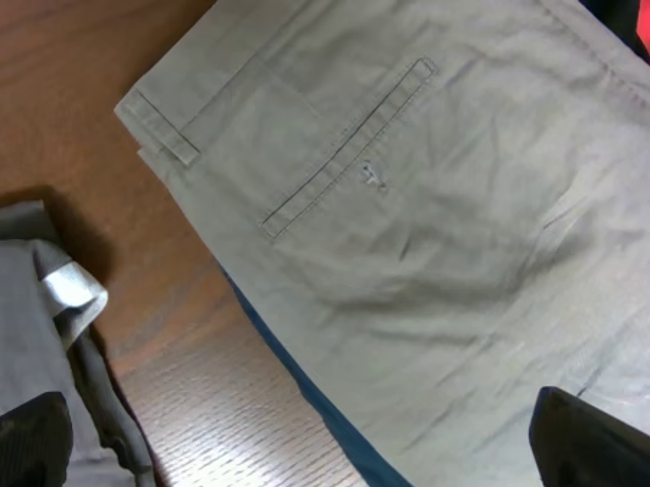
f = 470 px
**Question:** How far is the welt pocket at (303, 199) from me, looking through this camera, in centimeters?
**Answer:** 27.3 centimeters or so.

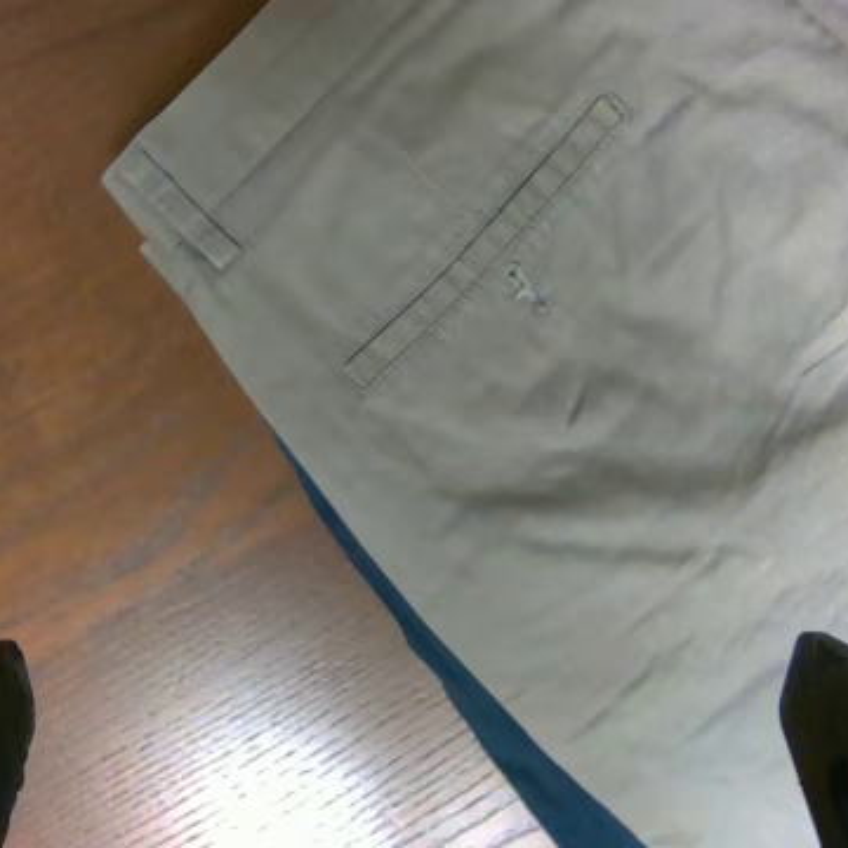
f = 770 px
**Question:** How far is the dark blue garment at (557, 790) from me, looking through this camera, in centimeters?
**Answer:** 30.7 centimeters or so.

